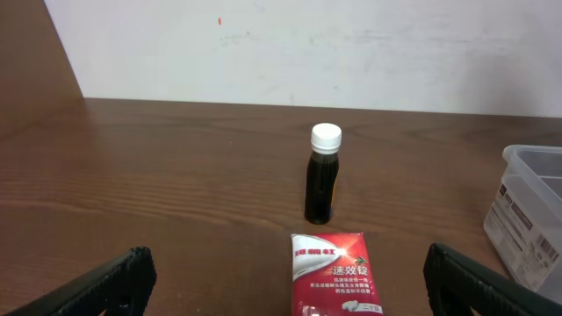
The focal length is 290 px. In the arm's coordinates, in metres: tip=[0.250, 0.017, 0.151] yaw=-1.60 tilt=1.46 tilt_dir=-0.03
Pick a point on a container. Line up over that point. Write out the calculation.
Container: pixel (523, 218)
Where the gripper would land: below the image
Offset right in the image: about 0.230 m
Offset up in the image: about 0.133 m
Image right, in the arm's axes = (cos(yaw), sin(yaw)) = (cos(-1.60), sin(-1.60)) = (-0.029, -1.000)
Image up, in the arm's axes = (-sin(yaw), cos(yaw)) = (1.000, -0.029)
Move = offset right * image right + offset up * image up = 0.230 * (-0.029, -1.000) + 0.133 * (1.000, -0.029) = (0.126, -0.234) m
Target = tip + move = (0.250, 0.017) + (0.126, -0.234) = (0.376, -0.217) m
Length of the move = sqrt(0.126^2 + (-0.234)^2) = 0.266 m
Lined up before the move (within 0.02 m)? 0.266 >= 0.02, so no
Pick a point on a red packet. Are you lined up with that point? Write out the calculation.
Red packet: pixel (335, 288)
Where the gripper would land: below the image
Offset right in the image: about 0.043 m
Offset up in the image: about 0.071 m
Image right, in the arm's axes = (cos(yaw), sin(yaw)) = (cos(-1.60), sin(-1.60)) = (-0.029, -1.000)
Image up, in the arm's axes = (-sin(yaw), cos(yaw)) = (1.000, -0.029)
Move = offset right * image right + offset up * image up = 0.043 * (-0.029, -1.000) + 0.071 * (1.000, -0.029) = (0.070, -0.045) m
Target = tip + move = (0.250, 0.017) + (0.070, -0.045) = (0.320, -0.028) m
Length of the move = sqrt(0.070^2 + (-0.045)^2) = 0.083 m
Lined up (within 0.02 m)? 0.083 >= 0.02, so no
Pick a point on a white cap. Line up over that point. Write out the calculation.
White cap: pixel (327, 132)
Where the gripper would land: below the image
Offset right in the image: about 0.045 m
Offset up in the image: about 0.188 m
Image right, in the arm's axes = (cos(yaw), sin(yaw)) = (cos(-1.60), sin(-1.60)) = (-0.029, -1.000)
Image up, in the arm's axes = (-sin(yaw), cos(yaw)) = (1.000, -0.029)
Move = offset right * image right + offset up * image up = 0.045 * (-0.029, -1.000) + 0.188 * (1.000, -0.029) = (0.187, -0.050) m
Target = tip + move = (0.250, 0.017) + (0.187, -0.050) = (0.437, -0.033) m
Length of the move = sqrt(0.187^2 + (-0.050)^2) = 0.194 m
Lined up before the move (within 0.02 m)? 0.194 >= 0.02, so no
